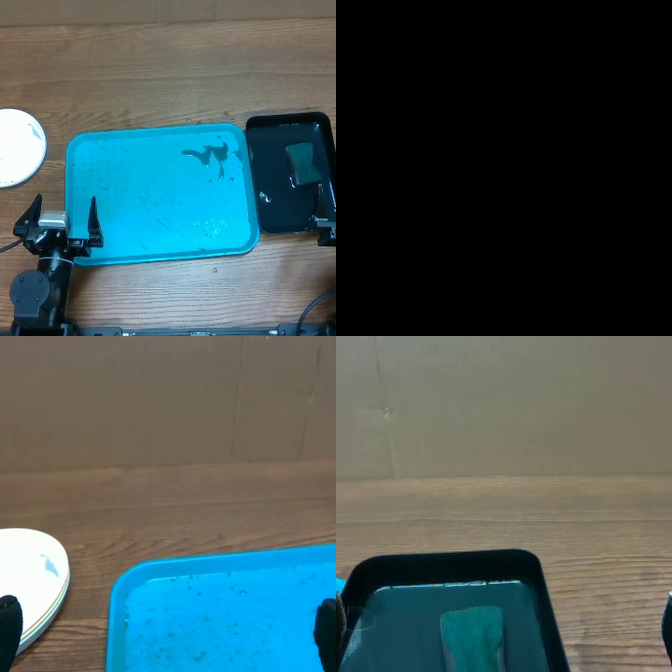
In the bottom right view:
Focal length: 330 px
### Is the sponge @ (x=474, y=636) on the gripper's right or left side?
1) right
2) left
2) left

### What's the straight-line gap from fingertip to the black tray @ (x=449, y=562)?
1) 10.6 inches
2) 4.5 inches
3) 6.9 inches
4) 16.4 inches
1) 10.6 inches

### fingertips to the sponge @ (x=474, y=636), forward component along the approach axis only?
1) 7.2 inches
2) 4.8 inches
2) 4.8 inches

